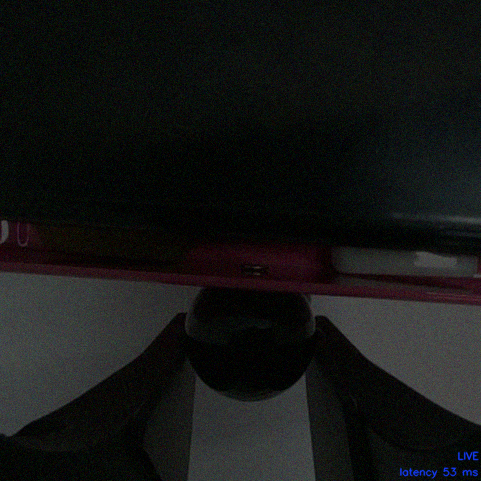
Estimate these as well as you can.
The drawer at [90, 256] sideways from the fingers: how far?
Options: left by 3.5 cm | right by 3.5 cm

left by 3.5 cm

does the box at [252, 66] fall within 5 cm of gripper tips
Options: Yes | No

No

